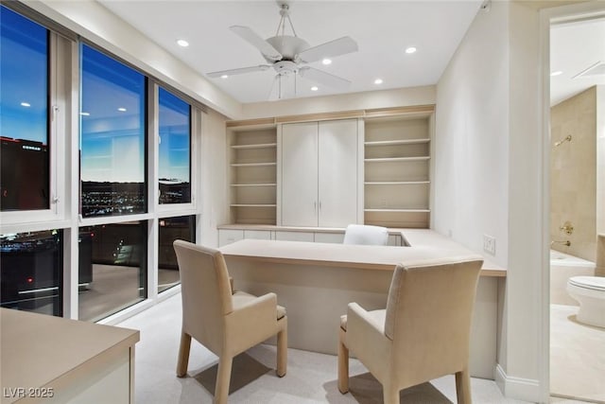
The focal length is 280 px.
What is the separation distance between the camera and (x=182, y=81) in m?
3.17

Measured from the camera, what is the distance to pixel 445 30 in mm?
2529

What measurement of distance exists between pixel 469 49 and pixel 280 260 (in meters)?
2.50

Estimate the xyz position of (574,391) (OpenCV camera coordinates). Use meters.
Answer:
(1.78, 1.24, 1.80)

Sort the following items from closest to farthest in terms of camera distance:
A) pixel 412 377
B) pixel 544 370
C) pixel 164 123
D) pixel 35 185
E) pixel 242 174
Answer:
pixel 412 377 < pixel 544 370 < pixel 35 185 < pixel 164 123 < pixel 242 174

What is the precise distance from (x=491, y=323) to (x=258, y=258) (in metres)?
1.71

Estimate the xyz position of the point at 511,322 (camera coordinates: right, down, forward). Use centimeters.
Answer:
(132, 76, 174)

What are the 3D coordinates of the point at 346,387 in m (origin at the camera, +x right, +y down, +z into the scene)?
(0.29, 1.20, 1.79)

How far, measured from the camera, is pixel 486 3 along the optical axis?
2.03m

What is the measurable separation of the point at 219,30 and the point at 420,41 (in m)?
1.93

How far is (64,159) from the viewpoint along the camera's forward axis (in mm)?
2328

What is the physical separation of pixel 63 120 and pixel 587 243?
227 inches

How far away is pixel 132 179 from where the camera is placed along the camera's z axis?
123 inches

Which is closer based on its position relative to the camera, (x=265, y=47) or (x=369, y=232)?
(x=265, y=47)

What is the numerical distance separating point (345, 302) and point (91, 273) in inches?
97.5

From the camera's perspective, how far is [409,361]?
140 cm

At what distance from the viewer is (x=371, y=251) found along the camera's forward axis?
2311 mm

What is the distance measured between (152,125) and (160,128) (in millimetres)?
170

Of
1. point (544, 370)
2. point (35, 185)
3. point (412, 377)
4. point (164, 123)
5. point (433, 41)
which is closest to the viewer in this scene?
point (412, 377)

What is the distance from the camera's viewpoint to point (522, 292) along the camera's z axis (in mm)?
1733

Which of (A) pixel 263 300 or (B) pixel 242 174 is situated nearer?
(A) pixel 263 300

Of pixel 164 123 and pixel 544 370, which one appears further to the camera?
pixel 164 123

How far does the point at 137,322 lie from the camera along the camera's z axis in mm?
2834
